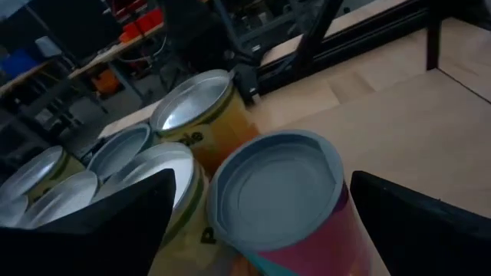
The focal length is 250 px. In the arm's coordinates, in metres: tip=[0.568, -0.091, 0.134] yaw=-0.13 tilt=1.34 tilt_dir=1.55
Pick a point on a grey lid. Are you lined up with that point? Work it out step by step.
Grey lid: pixel (276, 188)
Spot straight below the gripper: (270, 185)
Gap right in the image ≈ 0.002 m
Gap up in the image ≈ -0.003 m
Image right, in the arm's axes = (cos(yaw), sin(yaw)) = (cos(-0.13), sin(-0.13)) = (0.992, -0.130)
Image up, in the arm's axes = (-sin(yaw), cos(yaw)) = (0.130, 0.992)
Move = gap right × image right + gap up × image up = 0.002 × (0.992, -0.130) + (-0.003) × (0.130, 0.992) = (0.002, -0.003) m
Target = tip + move = (0.568, -0.091) + (0.002, -0.003) = (0.570, -0.094) m
Distance to move = √(0.002² + (-0.003)²) = 0.004 m
Lined up (within 0.02 m)? 0.004 < 0.02, so yes
